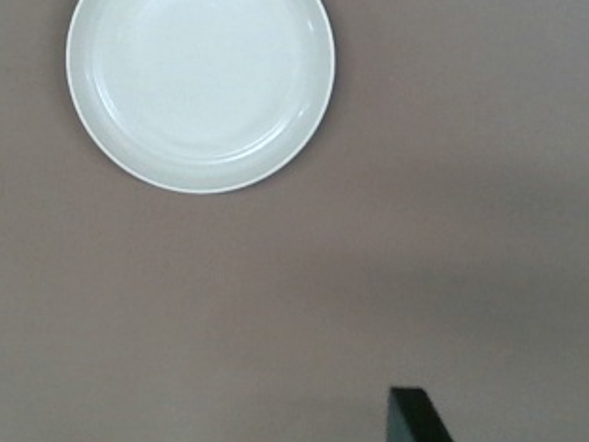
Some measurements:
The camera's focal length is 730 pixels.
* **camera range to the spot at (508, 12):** 552 mm.
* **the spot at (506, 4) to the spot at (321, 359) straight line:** 325 mm.
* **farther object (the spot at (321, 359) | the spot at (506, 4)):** The spot at (321, 359).
